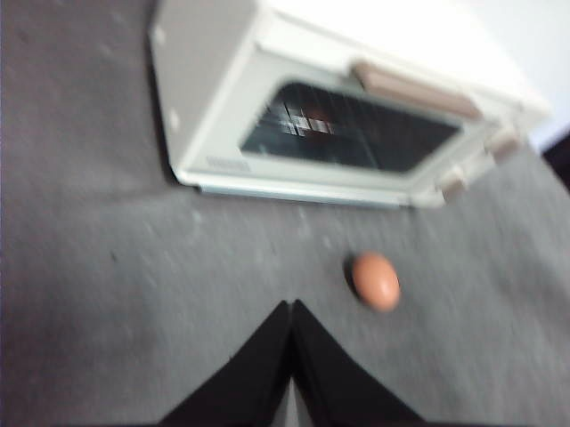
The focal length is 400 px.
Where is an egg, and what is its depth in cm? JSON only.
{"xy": [376, 281], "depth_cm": 41.0}
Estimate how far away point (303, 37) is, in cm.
26.0
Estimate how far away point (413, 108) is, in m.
0.362
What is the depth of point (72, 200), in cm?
32.4
